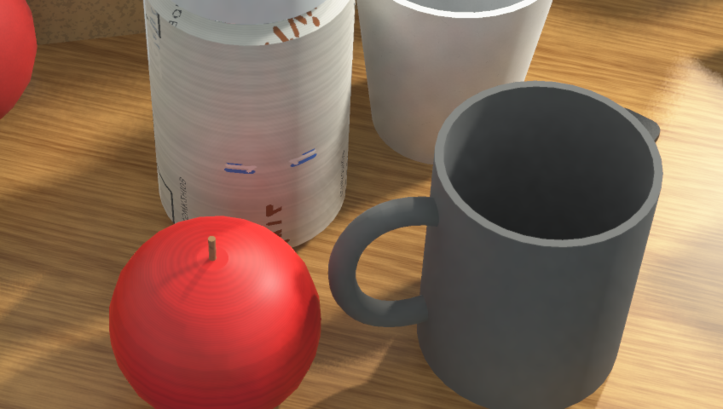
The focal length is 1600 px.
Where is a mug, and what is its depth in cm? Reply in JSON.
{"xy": [501, 282], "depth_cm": 53.7}
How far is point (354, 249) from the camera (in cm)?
54.8
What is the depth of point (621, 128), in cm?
56.3
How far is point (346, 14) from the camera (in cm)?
56.5
